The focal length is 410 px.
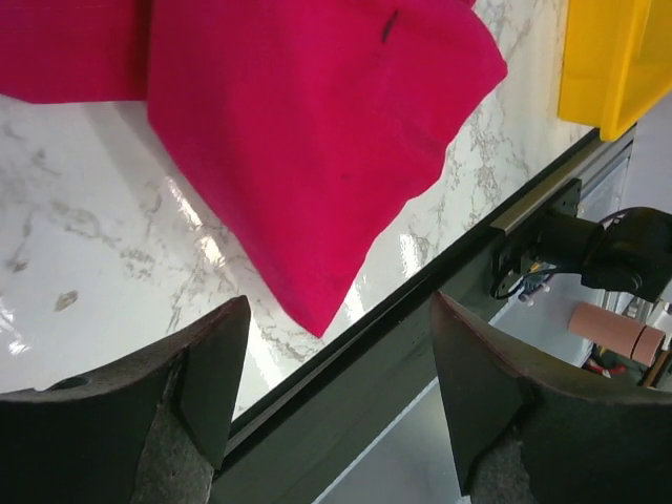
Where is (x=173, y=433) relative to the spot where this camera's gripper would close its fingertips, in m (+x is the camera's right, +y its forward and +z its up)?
(-0.033, -0.065, -0.018)

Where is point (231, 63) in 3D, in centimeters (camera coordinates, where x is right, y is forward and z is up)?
(-4.3, 15.9, 7.4)

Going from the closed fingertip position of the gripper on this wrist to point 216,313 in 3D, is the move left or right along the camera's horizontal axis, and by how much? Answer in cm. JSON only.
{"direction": "left", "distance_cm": 3.5}

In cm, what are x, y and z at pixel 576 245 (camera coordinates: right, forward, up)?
(26.1, 45.4, 1.0)

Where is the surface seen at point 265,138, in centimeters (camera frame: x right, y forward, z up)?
(-3.3, 17.7, 5.0)

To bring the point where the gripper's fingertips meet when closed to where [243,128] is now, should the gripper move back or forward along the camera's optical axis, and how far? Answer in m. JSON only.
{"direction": "forward", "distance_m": 0.021}

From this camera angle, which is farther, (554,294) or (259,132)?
(554,294)

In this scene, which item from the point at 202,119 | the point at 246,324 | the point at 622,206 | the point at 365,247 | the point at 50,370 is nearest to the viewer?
the point at 246,324

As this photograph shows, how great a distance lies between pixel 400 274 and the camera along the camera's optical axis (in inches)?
13.91

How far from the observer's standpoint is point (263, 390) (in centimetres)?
28.9

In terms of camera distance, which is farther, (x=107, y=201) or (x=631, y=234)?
(x=631, y=234)

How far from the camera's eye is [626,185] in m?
0.702

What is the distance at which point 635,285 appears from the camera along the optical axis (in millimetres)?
402

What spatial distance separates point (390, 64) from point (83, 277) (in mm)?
192

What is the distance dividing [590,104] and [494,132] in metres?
0.126

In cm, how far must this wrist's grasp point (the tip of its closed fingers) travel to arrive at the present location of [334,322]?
17.0

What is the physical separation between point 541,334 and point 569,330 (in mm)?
145

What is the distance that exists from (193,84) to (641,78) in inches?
22.19

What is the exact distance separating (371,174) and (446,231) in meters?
0.163

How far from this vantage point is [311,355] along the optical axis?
0.311 meters

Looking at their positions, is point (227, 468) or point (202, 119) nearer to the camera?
point (202, 119)

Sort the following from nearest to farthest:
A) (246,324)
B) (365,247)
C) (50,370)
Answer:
(246,324) → (50,370) → (365,247)

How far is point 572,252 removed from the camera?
458 mm

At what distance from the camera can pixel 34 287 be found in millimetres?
176

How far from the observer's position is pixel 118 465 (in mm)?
64

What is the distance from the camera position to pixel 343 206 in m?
0.230
